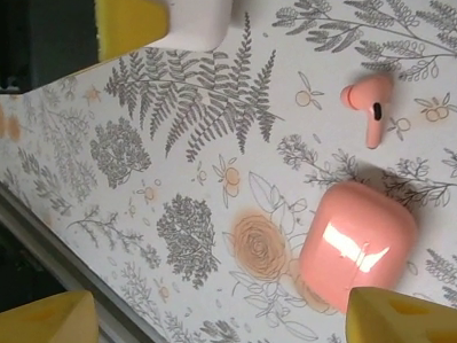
Query: Pretend the robot grabs the coral bud seen at (371, 107) and brings it to the white case seen at (180, 1). Does the gripper carry it left or right in the frame?
(a) left
(b) right
Result: a
Query: Select right or left: where is the coral case seen at (356, 248) relative to the gripper jaws in the photo?
(a) right
(b) left
Result: a
Query: With respect to the picture, does the coral bud seen at (371, 107) head down or up to reach the white case seen at (180, 1)?
(a) up
(b) down
Result: a
Query: On screen, is the coral bud seen at (371, 107) positioned down or up compared with the coral case seen at (356, 248)?
(a) up
(b) down
Result: a
